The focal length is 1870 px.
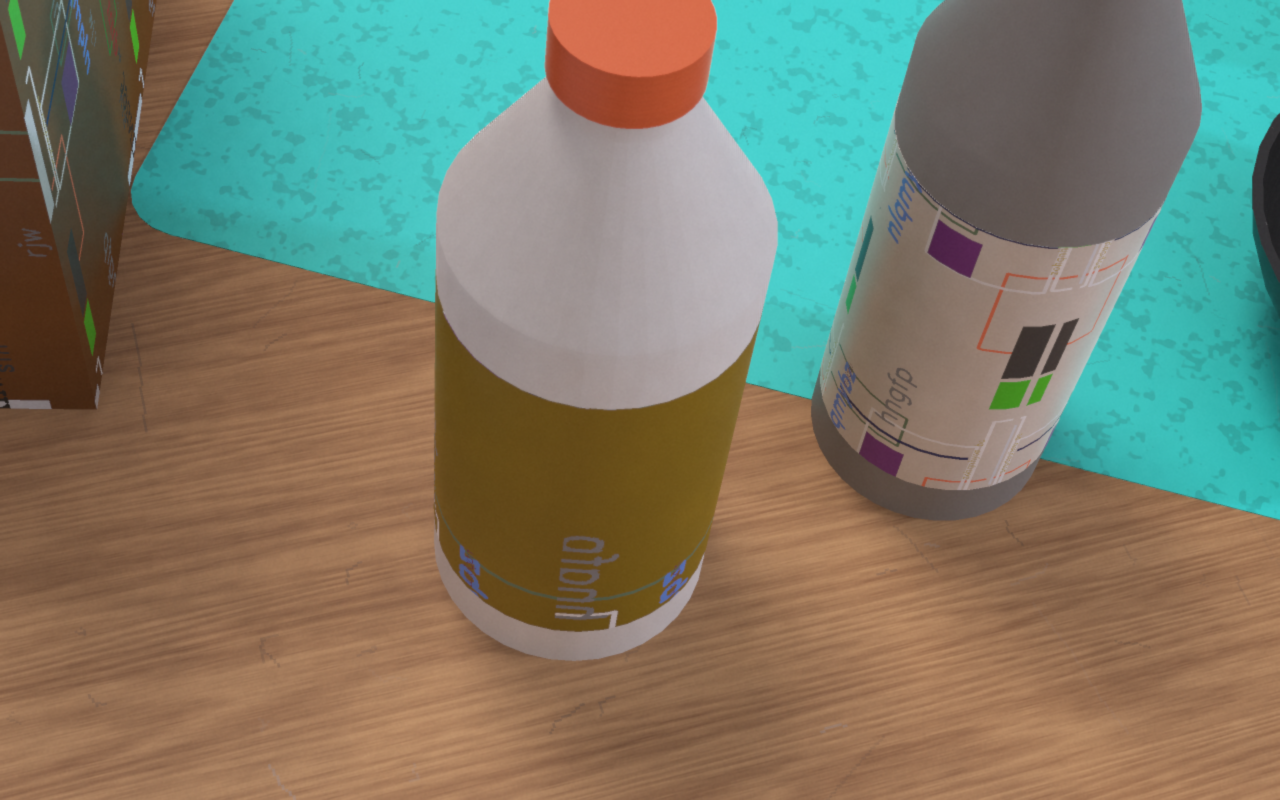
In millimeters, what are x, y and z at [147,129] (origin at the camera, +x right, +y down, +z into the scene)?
(-143, -78, 543)

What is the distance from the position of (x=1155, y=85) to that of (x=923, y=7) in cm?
23.4

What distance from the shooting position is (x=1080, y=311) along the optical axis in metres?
0.423

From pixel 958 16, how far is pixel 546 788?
0.198 meters

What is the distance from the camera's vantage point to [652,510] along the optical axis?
407 millimetres

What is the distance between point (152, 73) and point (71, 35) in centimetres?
11.2

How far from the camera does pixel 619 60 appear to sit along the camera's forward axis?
32.4 cm

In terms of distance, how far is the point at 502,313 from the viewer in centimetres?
35.7

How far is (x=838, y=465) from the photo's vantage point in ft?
1.618

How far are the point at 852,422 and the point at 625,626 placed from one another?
0.264 feet

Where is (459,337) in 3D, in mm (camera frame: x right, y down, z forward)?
(-36, -13, 376)

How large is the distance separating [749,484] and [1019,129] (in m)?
0.143

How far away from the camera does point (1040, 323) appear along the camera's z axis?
42.2 centimetres

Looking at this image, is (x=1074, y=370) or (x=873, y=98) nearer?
(x=1074, y=370)

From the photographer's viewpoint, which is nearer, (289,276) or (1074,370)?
(1074,370)

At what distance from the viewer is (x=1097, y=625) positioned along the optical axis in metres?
0.477

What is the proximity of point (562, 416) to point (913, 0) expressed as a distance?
28.7 centimetres

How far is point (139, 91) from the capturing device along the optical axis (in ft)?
1.784

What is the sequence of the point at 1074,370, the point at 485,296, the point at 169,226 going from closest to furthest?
1. the point at 485,296
2. the point at 1074,370
3. the point at 169,226

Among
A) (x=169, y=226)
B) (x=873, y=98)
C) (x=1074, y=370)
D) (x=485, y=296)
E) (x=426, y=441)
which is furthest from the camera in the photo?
(x=873, y=98)

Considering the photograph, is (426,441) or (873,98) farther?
(873,98)

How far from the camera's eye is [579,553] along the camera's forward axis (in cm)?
41.5

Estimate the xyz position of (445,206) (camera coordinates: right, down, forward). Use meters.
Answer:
(-0.038, -0.038, 0.369)
